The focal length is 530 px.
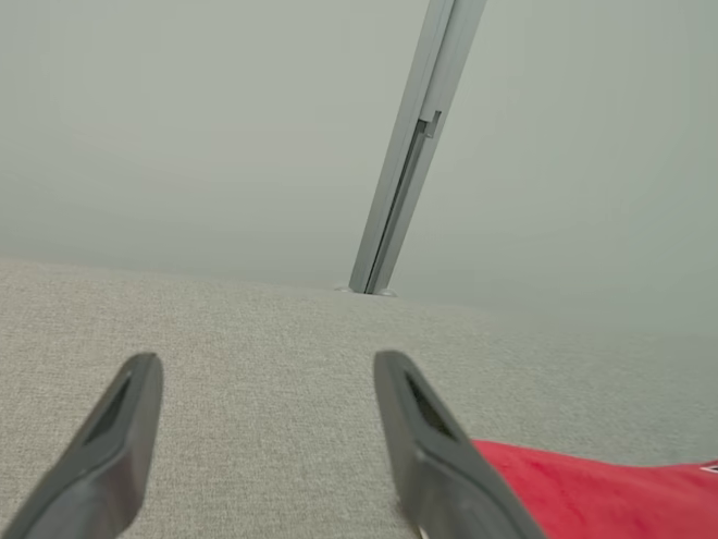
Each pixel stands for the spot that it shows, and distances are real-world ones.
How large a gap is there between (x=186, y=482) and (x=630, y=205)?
2.766ft

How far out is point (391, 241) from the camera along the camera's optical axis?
815 millimetres

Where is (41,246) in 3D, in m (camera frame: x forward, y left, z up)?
(0.666, 0.421, 0.034)

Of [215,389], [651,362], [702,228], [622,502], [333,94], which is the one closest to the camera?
[622,502]

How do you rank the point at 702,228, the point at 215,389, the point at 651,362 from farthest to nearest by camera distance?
the point at 702,228 → the point at 651,362 → the point at 215,389

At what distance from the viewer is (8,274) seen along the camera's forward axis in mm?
376

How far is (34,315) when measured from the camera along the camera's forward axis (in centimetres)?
32.1

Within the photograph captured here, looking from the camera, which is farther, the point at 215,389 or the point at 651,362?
the point at 651,362

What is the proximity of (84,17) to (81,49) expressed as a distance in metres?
0.03

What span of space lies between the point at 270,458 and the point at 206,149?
1.694 ft

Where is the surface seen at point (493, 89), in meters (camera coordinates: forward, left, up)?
(0.764, -0.175, 0.236)

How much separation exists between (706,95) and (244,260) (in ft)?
2.28

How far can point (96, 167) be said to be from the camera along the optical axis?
0.65 m

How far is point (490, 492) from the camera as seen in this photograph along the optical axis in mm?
71

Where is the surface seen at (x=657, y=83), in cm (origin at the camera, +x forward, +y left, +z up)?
(81.4, -40.7, 25.3)

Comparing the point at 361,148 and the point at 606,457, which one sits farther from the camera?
the point at 361,148

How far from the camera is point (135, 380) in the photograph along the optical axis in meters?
0.09

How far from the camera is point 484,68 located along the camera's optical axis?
2.458 ft

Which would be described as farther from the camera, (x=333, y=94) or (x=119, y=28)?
(x=333, y=94)

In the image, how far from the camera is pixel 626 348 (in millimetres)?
514

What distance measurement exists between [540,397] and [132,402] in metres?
0.34

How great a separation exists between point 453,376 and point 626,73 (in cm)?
61.5

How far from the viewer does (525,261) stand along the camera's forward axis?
0.89 m
